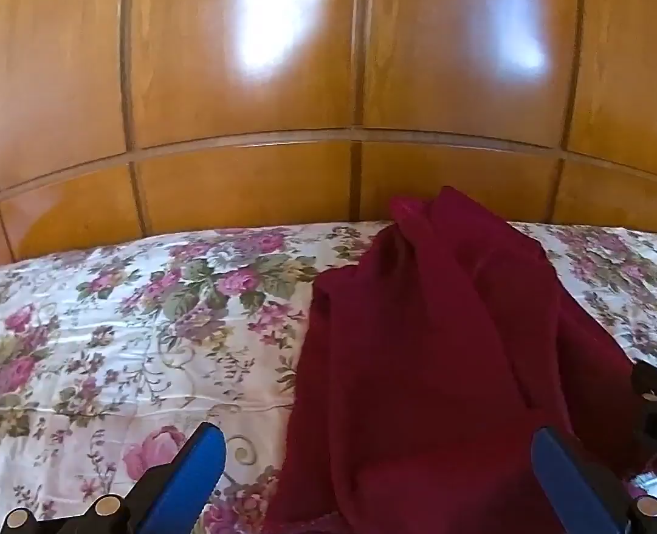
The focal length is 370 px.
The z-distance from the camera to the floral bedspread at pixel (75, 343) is 35.4 cm.
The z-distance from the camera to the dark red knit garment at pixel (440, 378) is 24.8 cm.
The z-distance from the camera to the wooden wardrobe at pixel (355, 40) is 51.9 cm.
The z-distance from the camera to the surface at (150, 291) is 43.7 cm.
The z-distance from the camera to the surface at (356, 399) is 24.7 cm.
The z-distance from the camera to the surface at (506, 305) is 25.6 cm.
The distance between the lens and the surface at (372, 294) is 35.1 cm.
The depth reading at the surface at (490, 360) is 22.9 cm.
